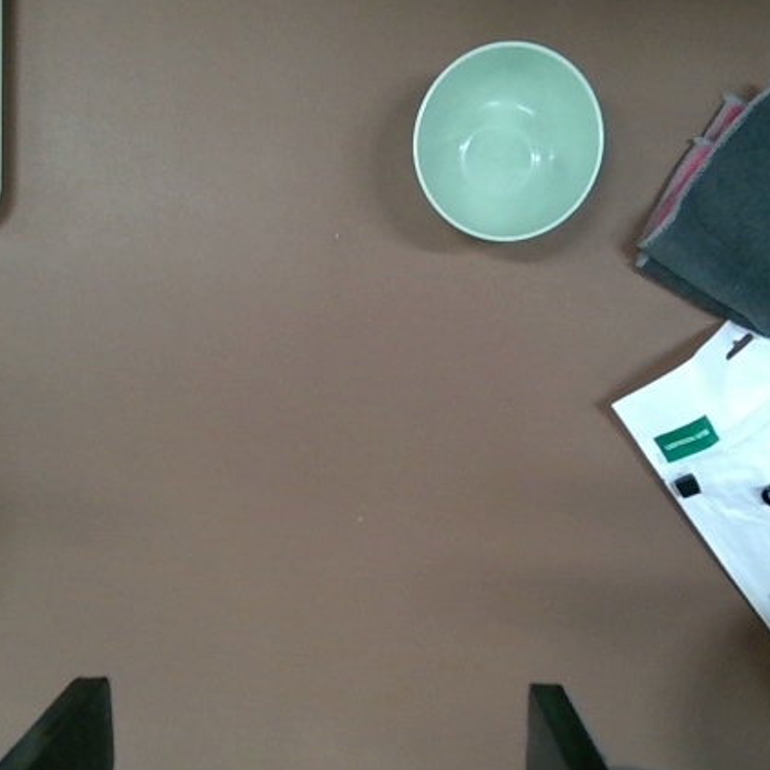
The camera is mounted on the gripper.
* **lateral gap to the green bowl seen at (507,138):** Right 11 cm
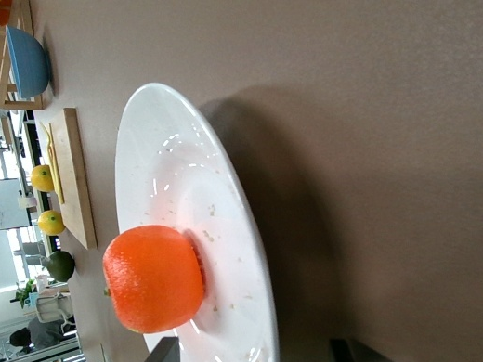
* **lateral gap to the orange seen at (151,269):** Left 7 cm
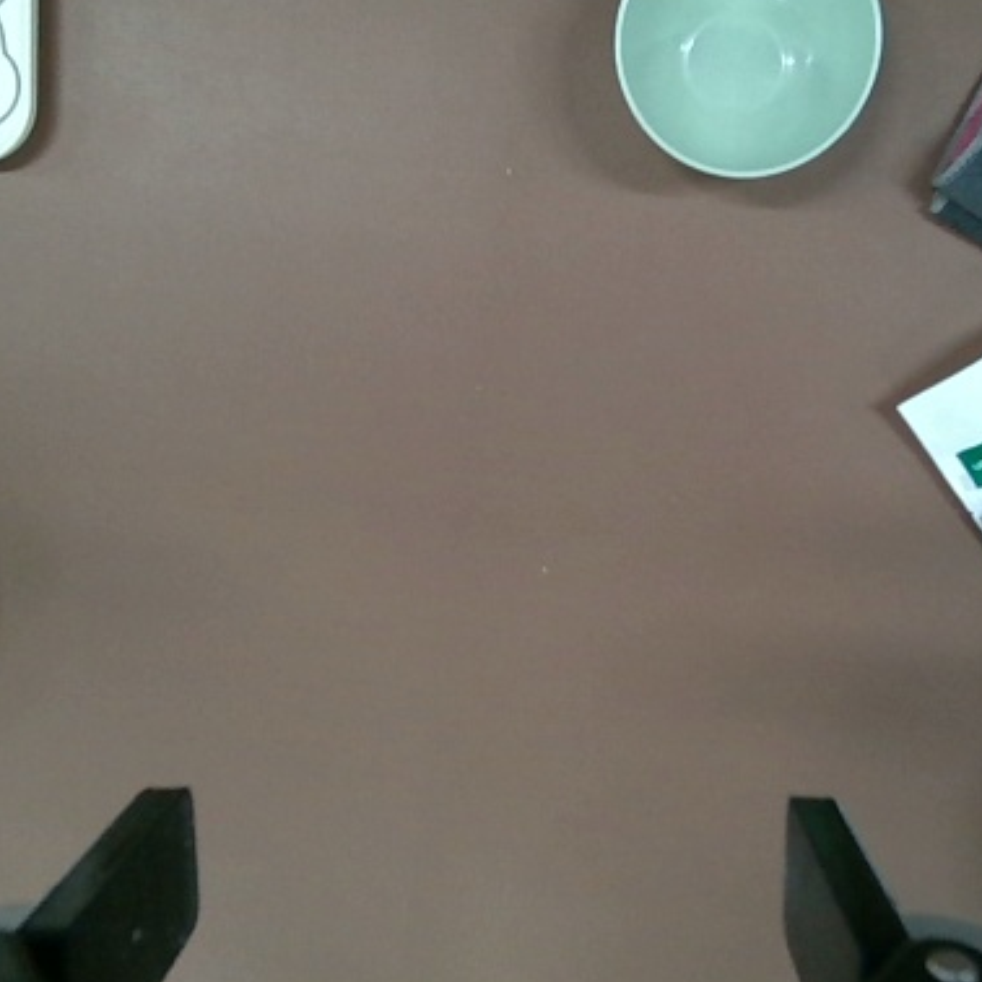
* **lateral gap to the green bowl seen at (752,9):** Right 11 cm
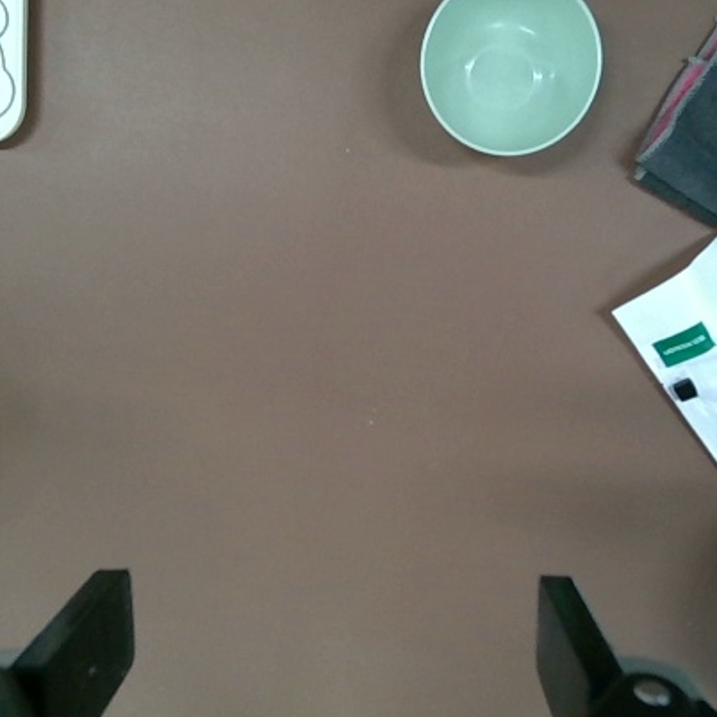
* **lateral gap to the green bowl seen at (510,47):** Right 10 cm
